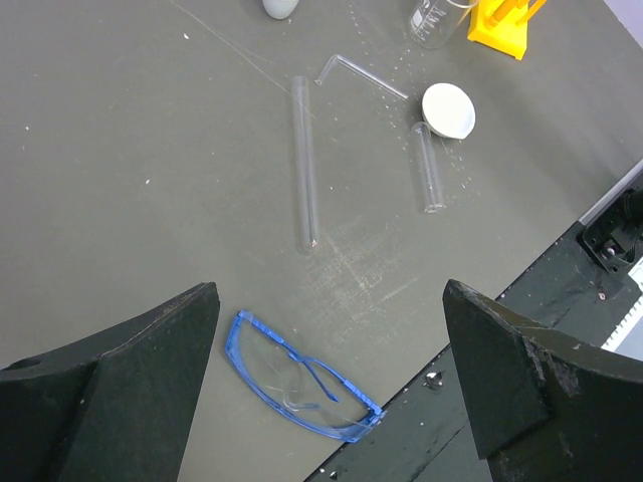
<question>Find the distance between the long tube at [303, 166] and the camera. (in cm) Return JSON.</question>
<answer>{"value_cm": 38.9}</answer>
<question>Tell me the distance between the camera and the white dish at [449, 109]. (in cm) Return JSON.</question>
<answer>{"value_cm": 43.4}</answer>
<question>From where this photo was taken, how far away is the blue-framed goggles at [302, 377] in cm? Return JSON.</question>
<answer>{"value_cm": 33.9}</answer>
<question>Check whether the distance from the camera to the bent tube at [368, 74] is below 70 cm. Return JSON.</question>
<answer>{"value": true}</answer>
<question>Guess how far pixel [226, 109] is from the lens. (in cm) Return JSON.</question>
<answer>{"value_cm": 38.3}</answer>
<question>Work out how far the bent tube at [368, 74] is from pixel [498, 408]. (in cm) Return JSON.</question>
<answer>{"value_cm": 40.8}</answer>
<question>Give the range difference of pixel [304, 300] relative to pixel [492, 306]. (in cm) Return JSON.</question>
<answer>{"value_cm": 24.3}</answer>
